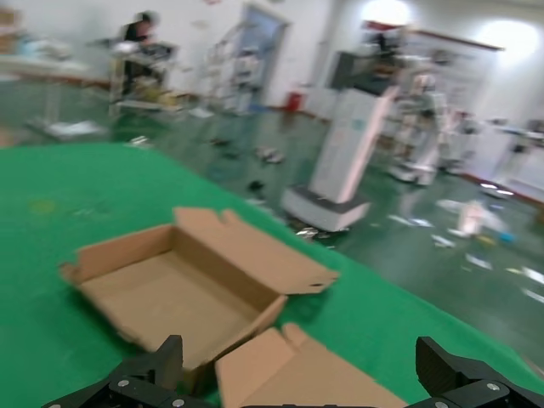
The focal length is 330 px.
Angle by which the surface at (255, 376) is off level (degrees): 32°
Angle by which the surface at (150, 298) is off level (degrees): 1°
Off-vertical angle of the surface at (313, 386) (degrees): 78°
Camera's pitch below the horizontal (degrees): 22°
